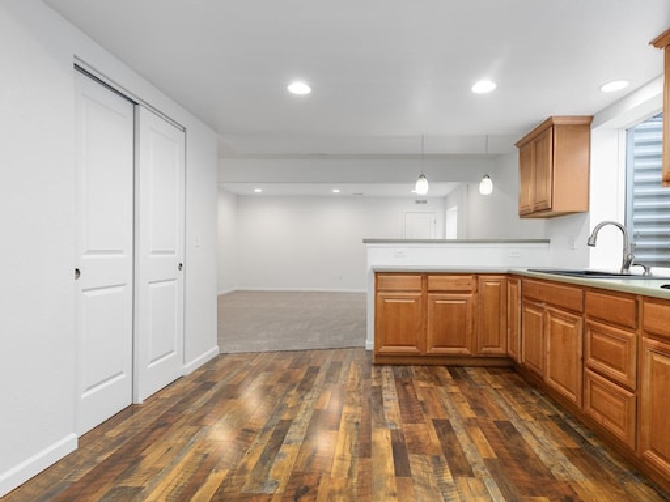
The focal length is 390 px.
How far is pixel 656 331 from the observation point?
1606mm

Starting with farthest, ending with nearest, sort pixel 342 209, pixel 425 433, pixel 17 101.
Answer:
pixel 342 209 → pixel 425 433 → pixel 17 101

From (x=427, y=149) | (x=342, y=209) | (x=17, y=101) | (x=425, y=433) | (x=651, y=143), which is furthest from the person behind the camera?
(x=342, y=209)

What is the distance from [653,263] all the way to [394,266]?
6.94ft

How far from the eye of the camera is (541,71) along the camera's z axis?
2.46 metres

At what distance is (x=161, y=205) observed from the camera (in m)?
3.06

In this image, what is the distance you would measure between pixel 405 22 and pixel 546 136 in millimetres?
2104

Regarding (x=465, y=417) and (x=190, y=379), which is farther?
(x=190, y=379)

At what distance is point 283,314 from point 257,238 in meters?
3.80

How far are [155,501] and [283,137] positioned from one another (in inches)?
140

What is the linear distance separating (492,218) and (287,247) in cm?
519

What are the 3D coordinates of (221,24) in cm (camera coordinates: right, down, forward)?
(-58, -118, 208)

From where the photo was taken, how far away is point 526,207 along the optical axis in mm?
3810

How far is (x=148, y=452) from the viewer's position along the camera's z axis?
2073 millimetres

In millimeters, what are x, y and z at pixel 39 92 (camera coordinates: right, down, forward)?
(-1384, -750, 1956)

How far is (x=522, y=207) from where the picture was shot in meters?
3.92

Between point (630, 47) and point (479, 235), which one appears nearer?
point (630, 47)

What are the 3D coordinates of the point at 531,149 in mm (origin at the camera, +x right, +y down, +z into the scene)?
(1929, -989, 3694)

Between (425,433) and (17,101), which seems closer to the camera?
(17,101)

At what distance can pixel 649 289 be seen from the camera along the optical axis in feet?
5.34

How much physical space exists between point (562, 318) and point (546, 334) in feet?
0.86

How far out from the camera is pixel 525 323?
3078 mm

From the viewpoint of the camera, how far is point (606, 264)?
10.3 feet
